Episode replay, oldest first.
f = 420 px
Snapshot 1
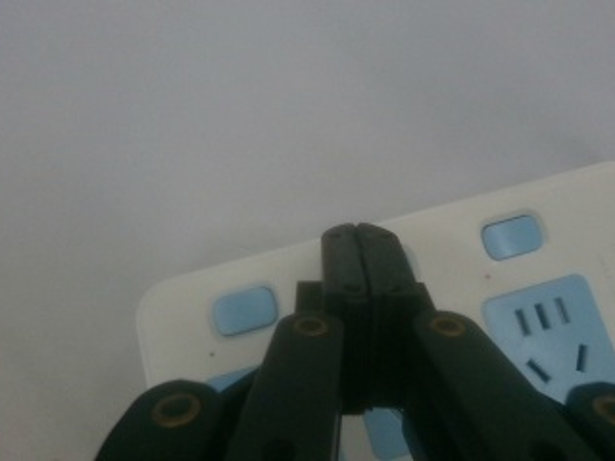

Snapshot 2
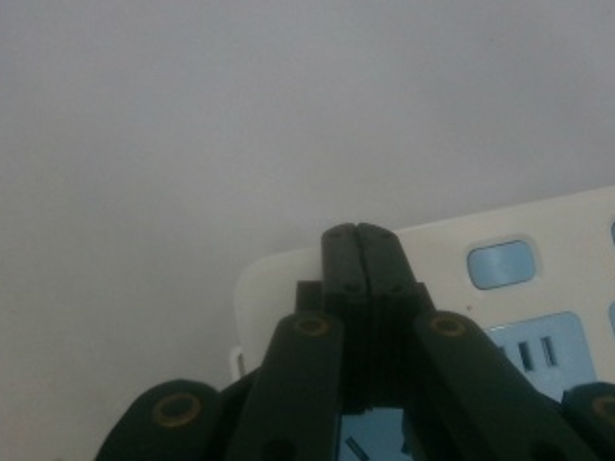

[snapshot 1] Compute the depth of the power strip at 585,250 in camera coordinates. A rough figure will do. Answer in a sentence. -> I'd say 5 inches.
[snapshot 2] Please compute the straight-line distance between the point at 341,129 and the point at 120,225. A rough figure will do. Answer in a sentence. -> That's roughly 3 inches.
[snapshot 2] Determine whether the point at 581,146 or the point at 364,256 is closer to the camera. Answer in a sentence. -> That would be the point at 364,256.
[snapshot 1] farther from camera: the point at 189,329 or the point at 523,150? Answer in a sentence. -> It's the point at 523,150.
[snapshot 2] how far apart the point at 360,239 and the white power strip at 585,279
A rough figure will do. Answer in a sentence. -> My estimate is 3 inches.
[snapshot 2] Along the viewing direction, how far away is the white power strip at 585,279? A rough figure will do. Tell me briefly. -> Estimated at 4 inches.
